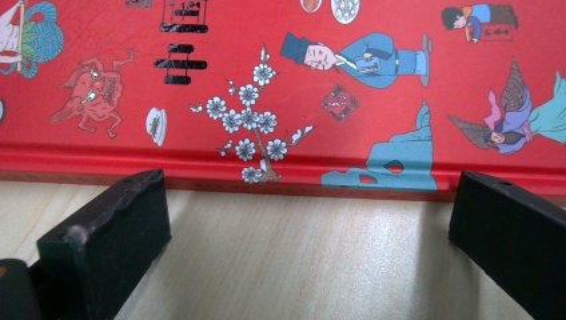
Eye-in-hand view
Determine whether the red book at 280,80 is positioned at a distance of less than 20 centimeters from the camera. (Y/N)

Y

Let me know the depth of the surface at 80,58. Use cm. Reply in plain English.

Looks like 9 centimeters.

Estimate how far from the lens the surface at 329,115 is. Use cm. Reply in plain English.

9 centimeters from the camera.

